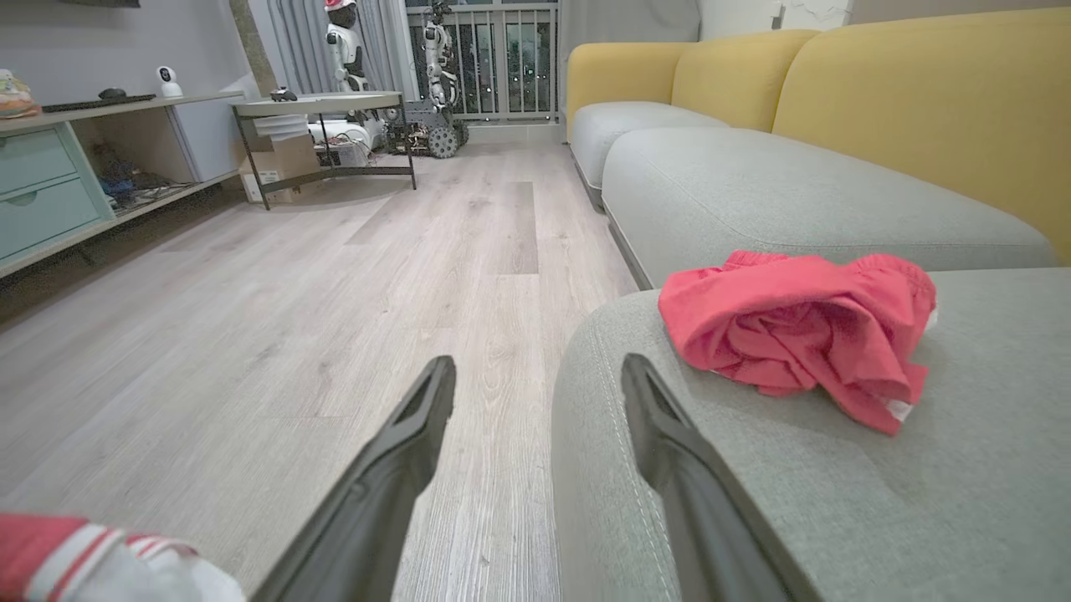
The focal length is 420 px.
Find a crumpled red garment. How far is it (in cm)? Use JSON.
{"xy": [795, 334], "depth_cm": 28.6}
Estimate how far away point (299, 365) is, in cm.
97.3
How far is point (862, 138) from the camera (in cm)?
112.6
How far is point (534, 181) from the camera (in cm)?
242.0
